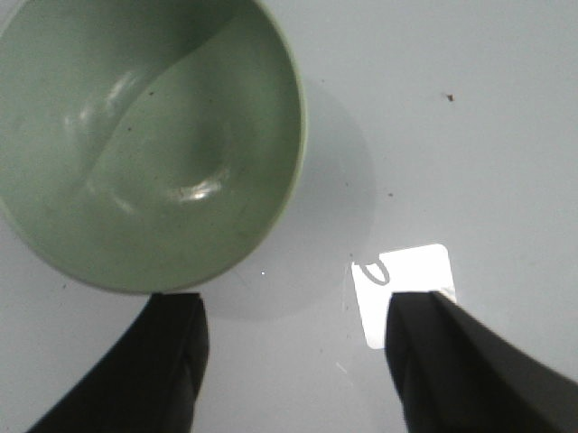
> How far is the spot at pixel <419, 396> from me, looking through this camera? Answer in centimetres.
8.5 cm
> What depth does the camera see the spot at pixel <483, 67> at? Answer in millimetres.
234 mm
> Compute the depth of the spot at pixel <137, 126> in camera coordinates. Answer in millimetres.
246 mm
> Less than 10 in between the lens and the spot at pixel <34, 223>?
Yes
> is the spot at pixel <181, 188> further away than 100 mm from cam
Yes
